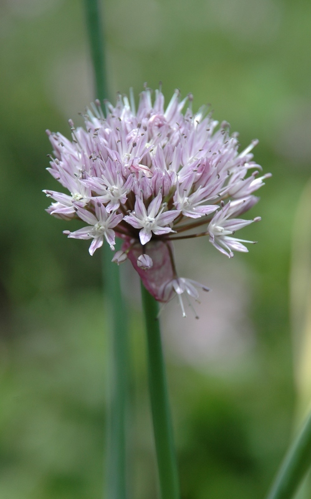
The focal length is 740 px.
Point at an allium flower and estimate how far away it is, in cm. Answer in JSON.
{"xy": [154, 185], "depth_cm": 13.5}
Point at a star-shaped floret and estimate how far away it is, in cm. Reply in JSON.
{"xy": [96, 226], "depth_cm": 13.5}
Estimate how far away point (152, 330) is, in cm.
13.3
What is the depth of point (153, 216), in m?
0.132
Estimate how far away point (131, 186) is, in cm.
13.4
